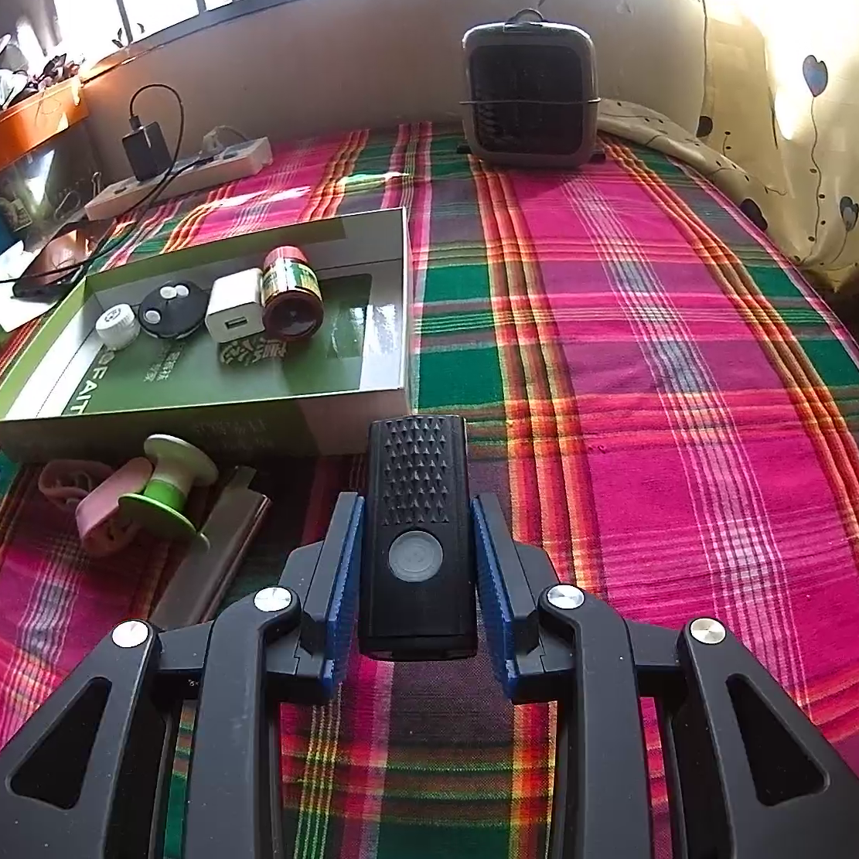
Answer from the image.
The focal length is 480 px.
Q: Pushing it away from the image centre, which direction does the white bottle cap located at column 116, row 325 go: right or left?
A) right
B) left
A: B
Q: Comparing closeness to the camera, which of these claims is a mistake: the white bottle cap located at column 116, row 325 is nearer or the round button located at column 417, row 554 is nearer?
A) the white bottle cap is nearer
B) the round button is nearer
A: A
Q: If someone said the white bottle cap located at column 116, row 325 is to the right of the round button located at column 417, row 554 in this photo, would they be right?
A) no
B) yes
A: A
